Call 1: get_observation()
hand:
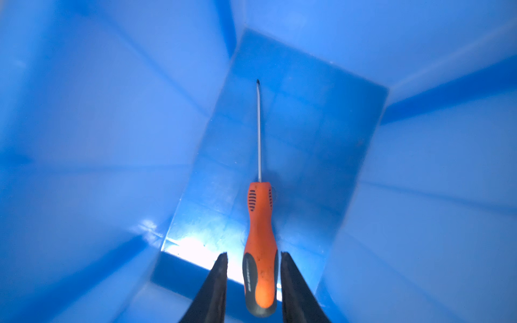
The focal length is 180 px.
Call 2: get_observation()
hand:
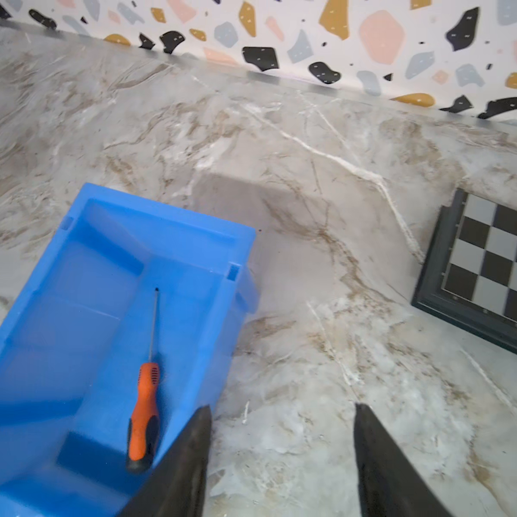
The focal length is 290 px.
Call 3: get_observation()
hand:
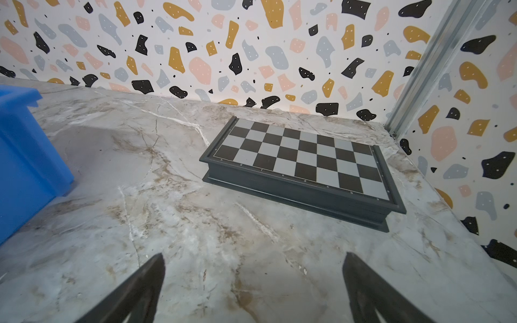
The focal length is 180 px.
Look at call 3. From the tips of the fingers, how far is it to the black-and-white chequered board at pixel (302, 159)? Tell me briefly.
approx 0.180 m
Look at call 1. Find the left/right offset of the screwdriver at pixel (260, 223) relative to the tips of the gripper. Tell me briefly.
Looks like 0.005 m right.
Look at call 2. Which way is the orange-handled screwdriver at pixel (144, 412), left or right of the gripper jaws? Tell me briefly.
Left, as far as I can tell.
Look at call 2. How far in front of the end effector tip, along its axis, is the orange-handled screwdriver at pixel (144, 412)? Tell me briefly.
0.112 m ahead.
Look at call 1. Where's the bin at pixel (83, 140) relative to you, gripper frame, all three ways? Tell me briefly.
Approximately 0.048 m left, 0.069 m up and 0.013 m back.
